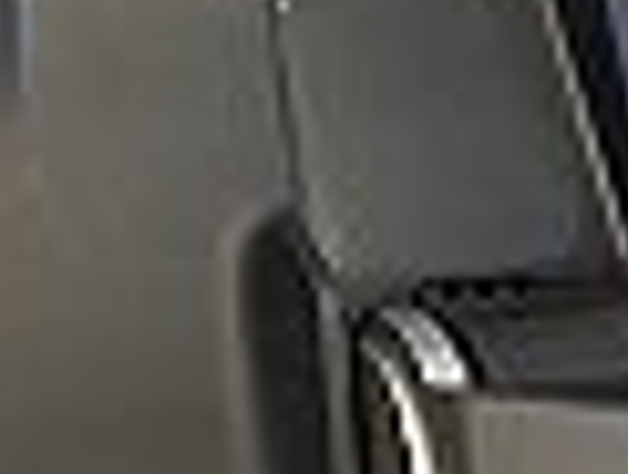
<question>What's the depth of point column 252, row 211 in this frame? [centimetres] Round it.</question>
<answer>43 centimeters</answer>
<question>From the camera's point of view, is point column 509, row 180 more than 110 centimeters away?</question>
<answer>No</answer>
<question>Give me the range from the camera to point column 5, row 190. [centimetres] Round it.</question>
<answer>41 centimeters</answer>
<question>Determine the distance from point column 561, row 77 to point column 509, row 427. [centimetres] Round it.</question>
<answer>27 centimeters</answer>
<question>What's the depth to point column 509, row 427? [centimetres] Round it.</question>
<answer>33 centimeters</answer>
